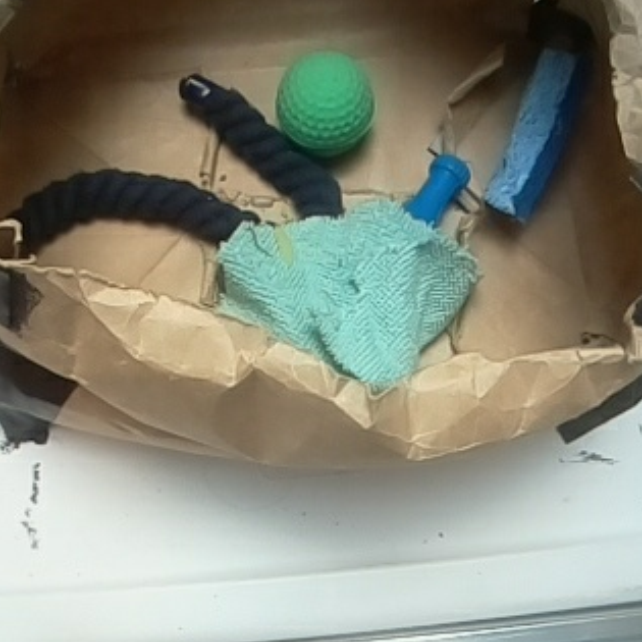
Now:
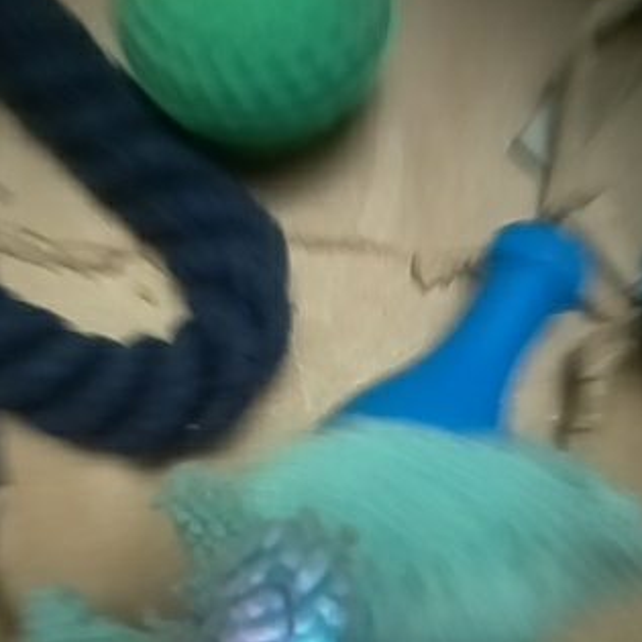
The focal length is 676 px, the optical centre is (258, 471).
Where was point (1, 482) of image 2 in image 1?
[223, 264]
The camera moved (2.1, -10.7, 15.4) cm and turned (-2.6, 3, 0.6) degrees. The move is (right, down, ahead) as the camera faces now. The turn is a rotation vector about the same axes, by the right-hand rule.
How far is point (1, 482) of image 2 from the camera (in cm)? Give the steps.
Match in image 1: (223, 264)
Lens distortion: small
With the camera's turn undone = (223, 264) rotated by (2.6, -3, -0.6) degrees = (184, 230)
Parallax in y = 230 − 482 = -252 px
Pixels from centre = 230 − 471 = -241 px
Depth = (focal length × move down − pixels from centre × move ahead) / parallax = (676 × (-10.7) − (-241) × 15.4) / (-252) = (-7233.2 − (-3711.4)) / (-252) = -3521.8 / (-252) = 14.0 cm
